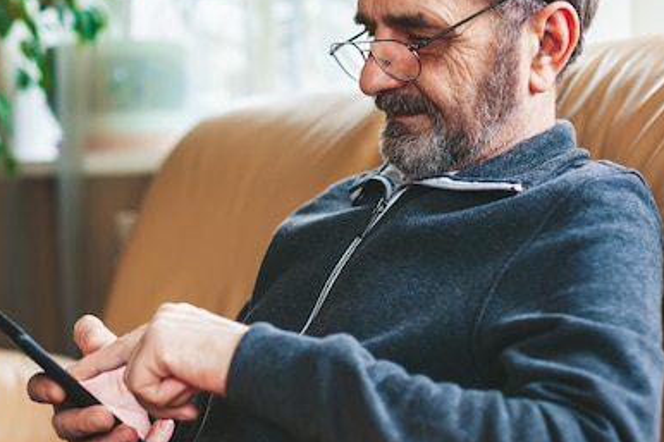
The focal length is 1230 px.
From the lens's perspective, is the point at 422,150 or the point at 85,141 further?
the point at 85,141

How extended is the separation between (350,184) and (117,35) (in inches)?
58.1

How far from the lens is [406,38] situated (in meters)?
1.20

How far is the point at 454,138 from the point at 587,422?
0.39m

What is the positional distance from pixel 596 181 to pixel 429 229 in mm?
156

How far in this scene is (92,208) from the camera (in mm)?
2823

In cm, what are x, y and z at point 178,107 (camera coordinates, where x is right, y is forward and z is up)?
(-32, 257, 24)

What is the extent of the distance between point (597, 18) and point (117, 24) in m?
1.36

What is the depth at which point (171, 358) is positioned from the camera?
97 cm

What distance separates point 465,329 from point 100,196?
6.21 feet

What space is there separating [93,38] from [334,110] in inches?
35.2

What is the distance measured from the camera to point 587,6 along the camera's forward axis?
1.27 m

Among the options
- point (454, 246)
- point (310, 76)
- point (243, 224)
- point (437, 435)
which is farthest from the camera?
point (310, 76)

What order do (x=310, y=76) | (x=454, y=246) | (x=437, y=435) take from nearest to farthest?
1. (x=437, y=435)
2. (x=454, y=246)
3. (x=310, y=76)

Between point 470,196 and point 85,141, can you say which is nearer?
point 470,196

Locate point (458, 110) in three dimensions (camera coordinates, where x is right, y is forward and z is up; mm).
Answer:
(122, 1198, 107)

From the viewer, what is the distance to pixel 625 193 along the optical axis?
1.08 meters

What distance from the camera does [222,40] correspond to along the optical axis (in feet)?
8.27

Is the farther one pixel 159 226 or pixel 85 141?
pixel 85 141

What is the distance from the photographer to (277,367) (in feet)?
3.05

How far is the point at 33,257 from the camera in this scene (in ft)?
10.1

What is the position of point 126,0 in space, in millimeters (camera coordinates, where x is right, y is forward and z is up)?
(-457, 2703, 489)

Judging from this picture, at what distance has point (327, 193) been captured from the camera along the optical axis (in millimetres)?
1420
